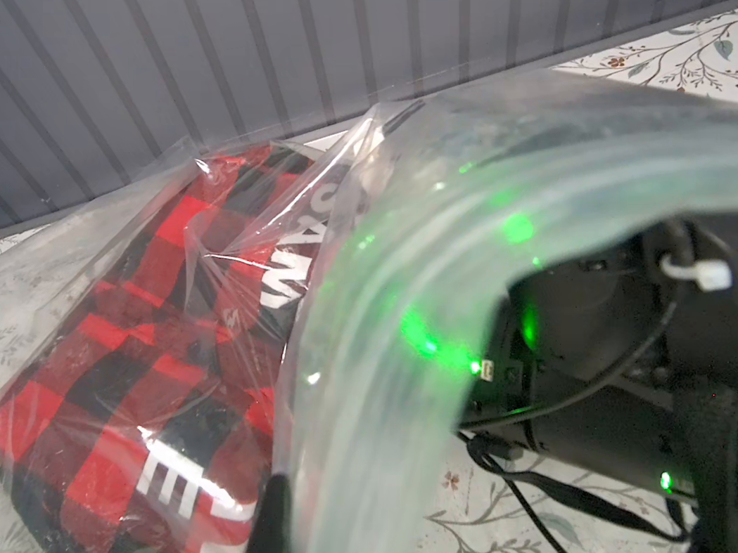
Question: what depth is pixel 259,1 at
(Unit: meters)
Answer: It's roughly 0.441 m from the lens.

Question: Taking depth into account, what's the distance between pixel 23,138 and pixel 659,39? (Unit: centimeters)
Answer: Close to 70.8 cm.

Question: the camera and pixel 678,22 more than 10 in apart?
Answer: Yep

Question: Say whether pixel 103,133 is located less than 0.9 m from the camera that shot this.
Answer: Yep

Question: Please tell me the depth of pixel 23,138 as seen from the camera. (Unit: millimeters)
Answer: It's roughly 474 mm from the lens.

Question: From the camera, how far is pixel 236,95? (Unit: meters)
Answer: I'd estimate 0.508 m.

